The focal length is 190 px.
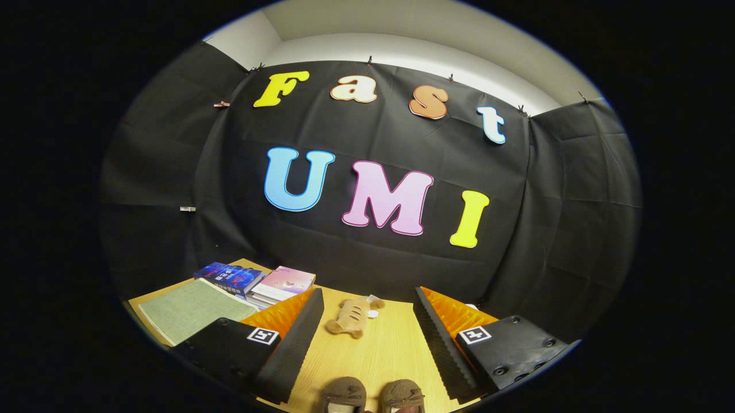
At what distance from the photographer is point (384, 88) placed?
0.767m

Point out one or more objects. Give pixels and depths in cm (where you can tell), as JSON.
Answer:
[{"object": "tabletop", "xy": [367, 355]}, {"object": "little bread-shaped plush toy", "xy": [351, 315], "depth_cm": 48.5}]

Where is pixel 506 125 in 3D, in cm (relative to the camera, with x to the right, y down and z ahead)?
(75.8, -58.0, 76.1)

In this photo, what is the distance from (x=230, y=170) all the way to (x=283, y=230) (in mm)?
536

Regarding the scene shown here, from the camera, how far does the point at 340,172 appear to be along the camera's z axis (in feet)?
2.618

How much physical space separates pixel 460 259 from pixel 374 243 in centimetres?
42.7

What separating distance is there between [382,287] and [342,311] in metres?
0.334

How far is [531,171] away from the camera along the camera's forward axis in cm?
75.9

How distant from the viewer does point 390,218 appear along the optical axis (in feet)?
2.650

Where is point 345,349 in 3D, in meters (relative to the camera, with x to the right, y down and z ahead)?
(-0.078, 0.424, 0.378)

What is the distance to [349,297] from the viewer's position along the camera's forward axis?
689mm

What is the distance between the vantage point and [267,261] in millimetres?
872

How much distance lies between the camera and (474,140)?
77.9 centimetres

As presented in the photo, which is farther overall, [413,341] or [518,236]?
[518,236]

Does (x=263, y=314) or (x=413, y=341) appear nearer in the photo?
(x=263, y=314)

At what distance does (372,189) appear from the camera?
79.7 centimetres

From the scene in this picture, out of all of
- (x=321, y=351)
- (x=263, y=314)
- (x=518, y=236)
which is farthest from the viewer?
(x=518, y=236)

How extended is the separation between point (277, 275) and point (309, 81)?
3.755 ft
